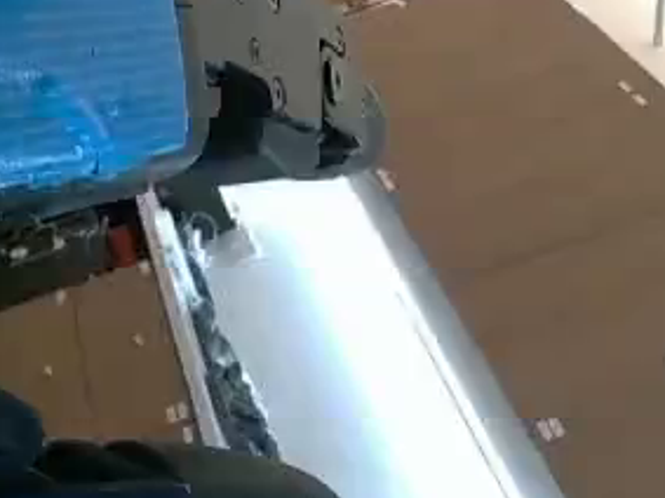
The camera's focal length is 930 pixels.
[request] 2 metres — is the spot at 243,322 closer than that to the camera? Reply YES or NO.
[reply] NO
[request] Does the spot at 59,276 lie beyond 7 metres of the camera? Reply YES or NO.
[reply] NO
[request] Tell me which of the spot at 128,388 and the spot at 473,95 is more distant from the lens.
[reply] the spot at 473,95
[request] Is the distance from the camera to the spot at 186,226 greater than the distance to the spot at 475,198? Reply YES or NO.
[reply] YES
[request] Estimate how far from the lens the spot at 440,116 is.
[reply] 3.06 metres
